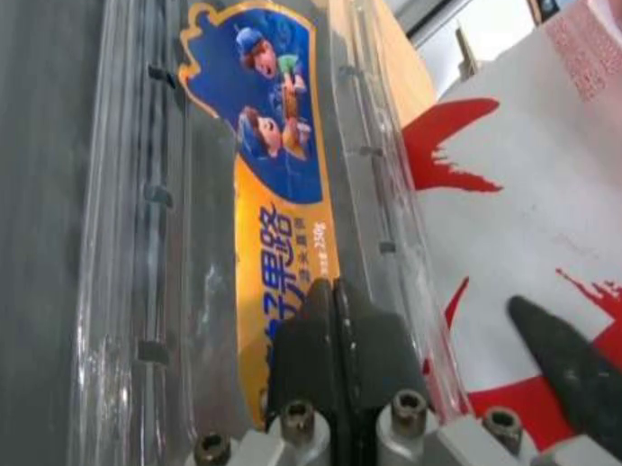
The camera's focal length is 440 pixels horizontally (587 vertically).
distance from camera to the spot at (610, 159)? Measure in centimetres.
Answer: 21.9 centimetres
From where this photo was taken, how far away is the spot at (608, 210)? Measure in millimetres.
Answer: 209 millimetres
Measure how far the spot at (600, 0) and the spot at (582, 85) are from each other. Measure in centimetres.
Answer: 4.3 centimetres
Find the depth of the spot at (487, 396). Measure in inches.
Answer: 8.4 inches
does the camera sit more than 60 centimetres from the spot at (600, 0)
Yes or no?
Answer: No
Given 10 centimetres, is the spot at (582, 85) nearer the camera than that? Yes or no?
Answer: No
